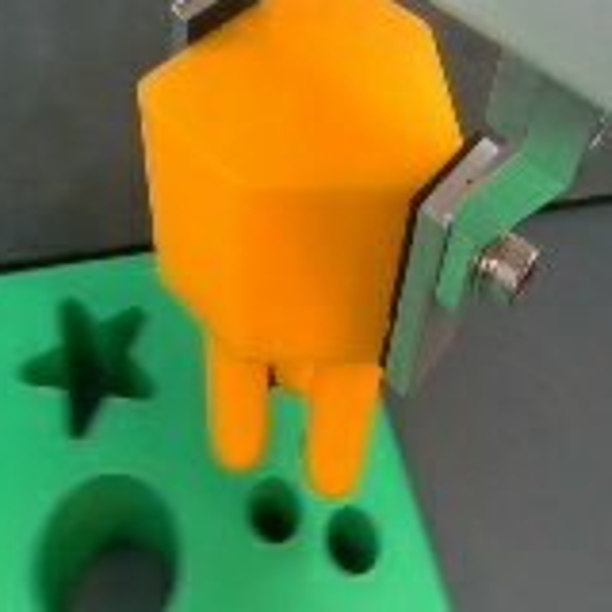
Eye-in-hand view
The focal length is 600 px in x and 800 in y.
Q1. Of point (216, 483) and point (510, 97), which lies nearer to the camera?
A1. Point (510, 97).

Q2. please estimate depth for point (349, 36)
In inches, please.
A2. 5.5 inches.

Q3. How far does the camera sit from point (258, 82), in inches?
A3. 5.1 inches.

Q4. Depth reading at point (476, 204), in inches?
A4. 4.2 inches.

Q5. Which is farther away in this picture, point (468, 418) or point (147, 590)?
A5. Point (468, 418).

